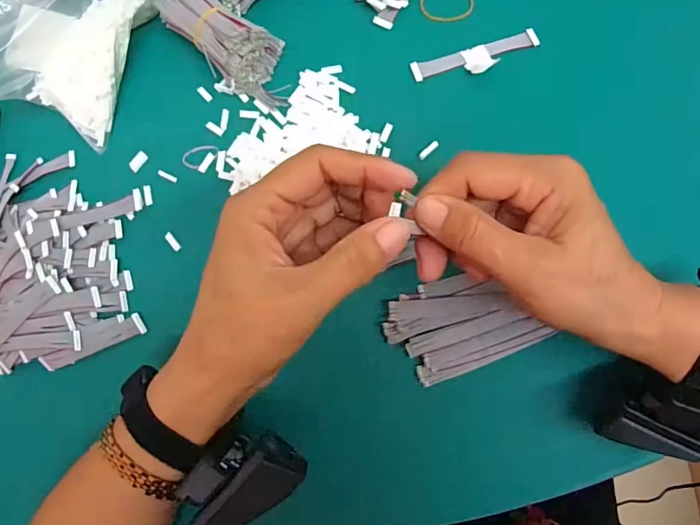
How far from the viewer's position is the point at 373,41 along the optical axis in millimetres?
337

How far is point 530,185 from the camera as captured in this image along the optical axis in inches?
8.35

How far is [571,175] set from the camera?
0.208 metres

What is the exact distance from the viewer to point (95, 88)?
33.3 cm

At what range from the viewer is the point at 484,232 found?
212 millimetres

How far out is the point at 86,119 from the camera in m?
0.345

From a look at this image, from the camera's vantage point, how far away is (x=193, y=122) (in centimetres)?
34.6

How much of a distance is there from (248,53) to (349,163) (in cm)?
14.1

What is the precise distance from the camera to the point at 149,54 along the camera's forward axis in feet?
1.180

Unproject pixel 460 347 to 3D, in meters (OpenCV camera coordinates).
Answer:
(0.061, 0.049, 0.291)

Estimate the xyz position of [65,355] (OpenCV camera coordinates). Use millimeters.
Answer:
(-190, 71, 323)

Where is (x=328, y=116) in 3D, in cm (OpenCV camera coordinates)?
(-1.4, -9.3, 33.1)

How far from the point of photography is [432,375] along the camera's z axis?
0.960 feet
